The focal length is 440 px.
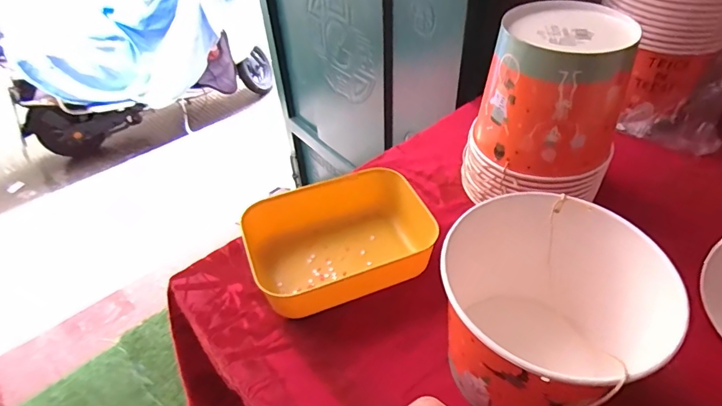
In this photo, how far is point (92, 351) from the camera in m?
1.45

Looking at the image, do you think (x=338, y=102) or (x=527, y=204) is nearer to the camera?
(x=527, y=204)

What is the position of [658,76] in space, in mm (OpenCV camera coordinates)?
(401, -170, 581)

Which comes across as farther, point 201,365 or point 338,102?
point 338,102

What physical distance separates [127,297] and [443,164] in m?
1.36

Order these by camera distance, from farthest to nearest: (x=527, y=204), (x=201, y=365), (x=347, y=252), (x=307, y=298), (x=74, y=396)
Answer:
(x=74, y=396)
(x=201, y=365)
(x=347, y=252)
(x=307, y=298)
(x=527, y=204)

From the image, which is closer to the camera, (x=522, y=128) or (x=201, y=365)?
(x=522, y=128)

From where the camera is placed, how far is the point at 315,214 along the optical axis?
515mm

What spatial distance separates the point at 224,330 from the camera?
438 millimetres

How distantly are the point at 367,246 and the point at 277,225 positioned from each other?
10.5cm

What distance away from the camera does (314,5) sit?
1017 mm

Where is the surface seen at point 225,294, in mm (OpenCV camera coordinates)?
(-144, 99, 470)

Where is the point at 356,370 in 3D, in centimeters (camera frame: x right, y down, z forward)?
(-0.4, 15.5, 39.7)

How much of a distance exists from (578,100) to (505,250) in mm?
168

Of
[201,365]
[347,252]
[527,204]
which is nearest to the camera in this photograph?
[527,204]

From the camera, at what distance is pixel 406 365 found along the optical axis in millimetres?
404

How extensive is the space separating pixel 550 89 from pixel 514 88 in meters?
0.04

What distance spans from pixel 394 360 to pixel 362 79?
28.02 inches

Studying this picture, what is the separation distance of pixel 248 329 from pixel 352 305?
0.350 ft

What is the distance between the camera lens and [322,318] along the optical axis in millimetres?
441

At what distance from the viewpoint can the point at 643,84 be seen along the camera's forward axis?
59.3 cm

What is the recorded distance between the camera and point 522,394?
29.4 centimetres

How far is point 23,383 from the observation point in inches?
53.59
